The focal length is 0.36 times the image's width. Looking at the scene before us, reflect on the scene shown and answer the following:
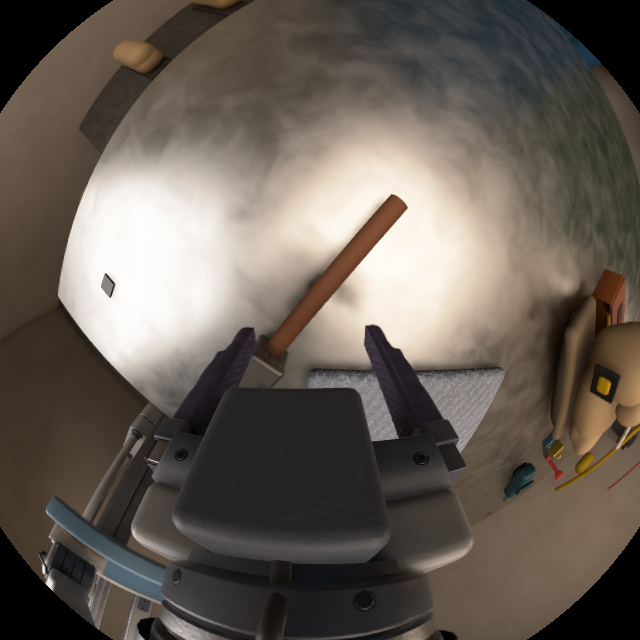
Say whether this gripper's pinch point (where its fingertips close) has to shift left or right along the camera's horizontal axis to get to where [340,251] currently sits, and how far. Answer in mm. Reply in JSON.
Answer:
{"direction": "right", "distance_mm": 25}

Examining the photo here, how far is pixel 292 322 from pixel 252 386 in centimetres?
6.8

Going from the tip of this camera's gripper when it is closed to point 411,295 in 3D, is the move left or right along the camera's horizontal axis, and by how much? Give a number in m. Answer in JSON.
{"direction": "right", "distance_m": 0.094}

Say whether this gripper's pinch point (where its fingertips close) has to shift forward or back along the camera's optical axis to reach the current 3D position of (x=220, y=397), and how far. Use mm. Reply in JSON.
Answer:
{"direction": "back", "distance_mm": 70}

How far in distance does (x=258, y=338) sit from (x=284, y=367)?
0.037m

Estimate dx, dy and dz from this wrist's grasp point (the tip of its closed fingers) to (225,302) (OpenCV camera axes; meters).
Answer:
(-0.083, -0.029, 0.040)

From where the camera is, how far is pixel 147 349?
0.751 feet

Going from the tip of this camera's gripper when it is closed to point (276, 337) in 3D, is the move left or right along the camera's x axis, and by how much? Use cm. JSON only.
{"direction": "left", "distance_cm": 3.0}

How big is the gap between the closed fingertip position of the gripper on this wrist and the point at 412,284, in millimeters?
110

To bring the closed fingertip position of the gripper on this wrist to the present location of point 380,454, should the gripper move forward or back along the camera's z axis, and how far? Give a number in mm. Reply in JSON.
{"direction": "back", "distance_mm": 115}

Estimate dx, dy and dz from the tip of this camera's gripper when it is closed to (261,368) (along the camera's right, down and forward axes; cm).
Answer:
(-4.1, 2.9, 1.8)

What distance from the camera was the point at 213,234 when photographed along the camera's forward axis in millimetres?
183

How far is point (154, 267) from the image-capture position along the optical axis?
192 millimetres

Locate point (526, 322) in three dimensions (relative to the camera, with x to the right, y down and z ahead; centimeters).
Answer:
(27.2, 0.3, 21.7)

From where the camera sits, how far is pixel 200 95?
0.411ft

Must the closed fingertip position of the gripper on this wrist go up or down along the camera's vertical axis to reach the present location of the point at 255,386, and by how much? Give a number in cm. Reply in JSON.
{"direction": "down", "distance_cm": 4.7}

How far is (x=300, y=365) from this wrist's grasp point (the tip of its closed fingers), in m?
0.075

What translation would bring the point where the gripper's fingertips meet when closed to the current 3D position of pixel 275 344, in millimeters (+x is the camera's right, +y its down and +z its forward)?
(-31, 9, 29)

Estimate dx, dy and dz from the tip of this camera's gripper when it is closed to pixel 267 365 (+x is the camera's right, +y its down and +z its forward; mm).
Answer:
(-36, 26, 17)

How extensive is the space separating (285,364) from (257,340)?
0.034 meters
